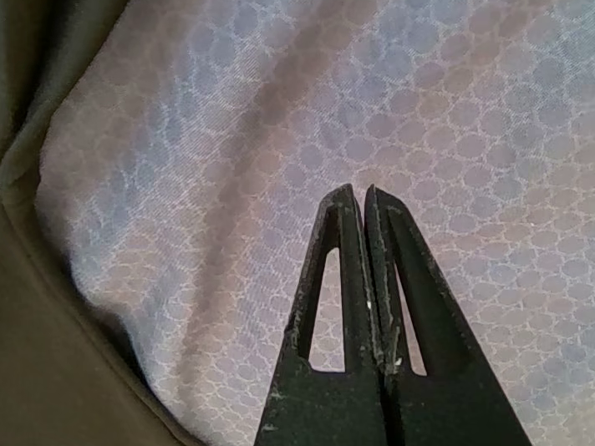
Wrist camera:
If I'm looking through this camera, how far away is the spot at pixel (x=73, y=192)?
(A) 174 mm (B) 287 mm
(A)
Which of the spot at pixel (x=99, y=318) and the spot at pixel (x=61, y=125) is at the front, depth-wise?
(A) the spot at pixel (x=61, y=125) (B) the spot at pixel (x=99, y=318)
(A)
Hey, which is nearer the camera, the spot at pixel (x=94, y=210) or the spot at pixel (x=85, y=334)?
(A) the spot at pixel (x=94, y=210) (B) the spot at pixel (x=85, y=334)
(A)
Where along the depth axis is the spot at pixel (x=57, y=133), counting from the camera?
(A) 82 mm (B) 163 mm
(B)
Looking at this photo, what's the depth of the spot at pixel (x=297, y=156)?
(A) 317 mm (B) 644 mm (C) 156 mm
(C)
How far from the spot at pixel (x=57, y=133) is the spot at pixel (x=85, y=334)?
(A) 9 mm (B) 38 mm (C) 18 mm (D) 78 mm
(D)
